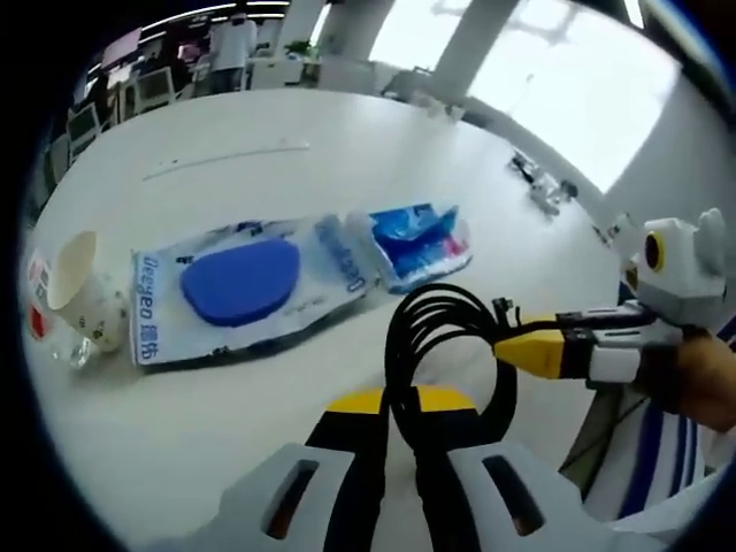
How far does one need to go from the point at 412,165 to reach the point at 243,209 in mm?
321

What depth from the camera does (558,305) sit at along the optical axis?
0.325m

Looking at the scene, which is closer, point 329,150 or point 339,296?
point 339,296

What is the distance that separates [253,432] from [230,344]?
2.45 inches

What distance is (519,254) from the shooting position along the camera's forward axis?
1.198 feet

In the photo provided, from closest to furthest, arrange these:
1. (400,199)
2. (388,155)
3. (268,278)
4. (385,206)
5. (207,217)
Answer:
1. (268,278)
2. (207,217)
3. (385,206)
4. (400,199)
5. (388,155)

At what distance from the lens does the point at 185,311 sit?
0.138 meters

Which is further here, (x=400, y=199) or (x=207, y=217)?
(x=400, y=199)

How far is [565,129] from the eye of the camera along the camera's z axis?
1.357m

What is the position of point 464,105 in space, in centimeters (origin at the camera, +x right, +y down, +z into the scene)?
(72.9, -180.6, 189.8)

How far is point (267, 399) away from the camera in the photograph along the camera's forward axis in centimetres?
13.7

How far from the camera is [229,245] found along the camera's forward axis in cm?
18.8

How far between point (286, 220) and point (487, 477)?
247 mm

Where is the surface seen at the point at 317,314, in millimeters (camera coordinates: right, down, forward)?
(-54, 22, 173)

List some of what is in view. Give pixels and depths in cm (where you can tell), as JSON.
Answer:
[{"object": "white table", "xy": [230, 127], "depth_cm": 33.8}, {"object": "paper cup", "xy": [83, 288]}, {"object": "blue packet", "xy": [416, 242], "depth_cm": 25.6}, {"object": "pouch", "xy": [242, 282], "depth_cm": 16.8}]

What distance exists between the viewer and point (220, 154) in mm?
273

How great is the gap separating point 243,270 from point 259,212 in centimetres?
9.2

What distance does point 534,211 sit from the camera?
0.551 meters
